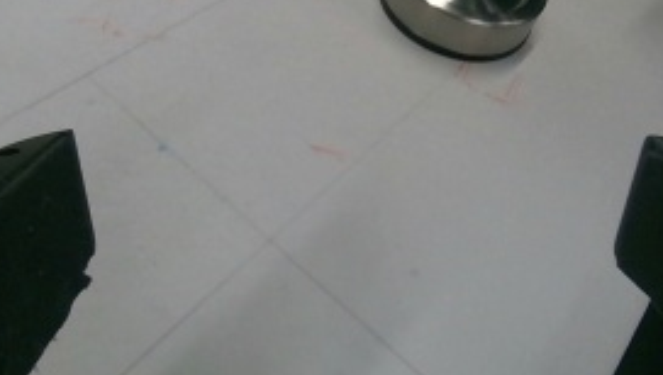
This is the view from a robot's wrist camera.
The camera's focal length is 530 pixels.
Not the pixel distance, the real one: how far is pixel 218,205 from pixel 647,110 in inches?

7.6 inches

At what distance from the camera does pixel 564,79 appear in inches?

9.4 inches

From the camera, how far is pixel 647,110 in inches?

9.4 inches

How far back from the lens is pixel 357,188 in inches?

7.3 inches

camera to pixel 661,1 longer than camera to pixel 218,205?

yes

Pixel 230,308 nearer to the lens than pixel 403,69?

yes

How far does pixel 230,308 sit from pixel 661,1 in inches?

11.1 inches

